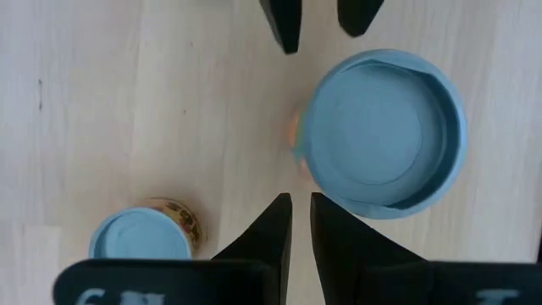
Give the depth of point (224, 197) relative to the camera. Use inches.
6.2 inches
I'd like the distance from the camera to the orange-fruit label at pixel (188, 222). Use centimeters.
18.7 centimeters
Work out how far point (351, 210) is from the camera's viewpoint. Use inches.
4.2 inches
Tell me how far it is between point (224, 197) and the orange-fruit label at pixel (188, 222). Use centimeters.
4.7 centimeters
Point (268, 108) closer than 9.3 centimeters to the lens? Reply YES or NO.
NO
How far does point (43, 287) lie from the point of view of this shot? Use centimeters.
20.3 centimeters
